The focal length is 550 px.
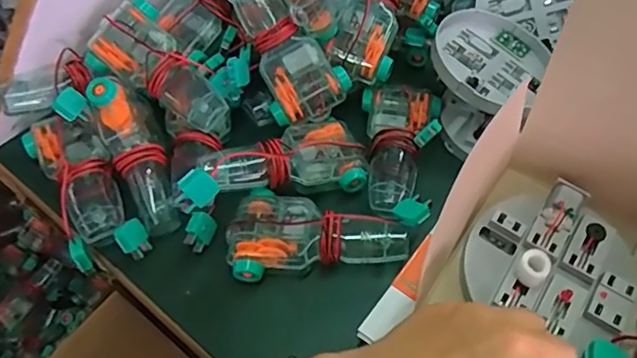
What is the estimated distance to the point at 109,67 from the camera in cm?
44.1

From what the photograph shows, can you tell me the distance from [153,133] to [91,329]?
454 mm

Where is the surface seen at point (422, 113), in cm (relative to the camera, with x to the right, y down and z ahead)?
(8.4, -5.3, 43.9)

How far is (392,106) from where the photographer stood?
1.477 ft

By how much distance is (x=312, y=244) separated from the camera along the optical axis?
384 mm

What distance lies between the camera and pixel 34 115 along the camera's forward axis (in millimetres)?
449

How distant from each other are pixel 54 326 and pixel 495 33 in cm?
81.6

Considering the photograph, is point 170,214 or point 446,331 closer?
point 446,331

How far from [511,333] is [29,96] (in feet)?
1.268

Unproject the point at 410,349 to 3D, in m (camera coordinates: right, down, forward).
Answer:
(0.043, 0.079, 0.256)

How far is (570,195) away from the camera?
338 mm

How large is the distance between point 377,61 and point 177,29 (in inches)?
6.60

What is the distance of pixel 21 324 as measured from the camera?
912 millimetres

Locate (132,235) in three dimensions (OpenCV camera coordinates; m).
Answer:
(-0.127, 0.038, 0.393)

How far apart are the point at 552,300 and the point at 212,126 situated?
0.875 ft

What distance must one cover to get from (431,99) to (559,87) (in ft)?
0.500

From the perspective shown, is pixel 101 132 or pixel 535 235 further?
pixel 101 132

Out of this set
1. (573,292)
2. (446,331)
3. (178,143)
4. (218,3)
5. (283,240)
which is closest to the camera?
(446,331)

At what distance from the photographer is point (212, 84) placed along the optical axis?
42.9 cm

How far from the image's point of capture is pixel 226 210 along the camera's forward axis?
41.5 centimetres

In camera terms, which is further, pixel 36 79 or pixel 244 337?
pixel 36 79

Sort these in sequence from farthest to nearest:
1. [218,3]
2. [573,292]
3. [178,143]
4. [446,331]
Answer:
[218,3], [178,143], [573,292], [446,331]

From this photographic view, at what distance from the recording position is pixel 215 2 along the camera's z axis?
1.537ft
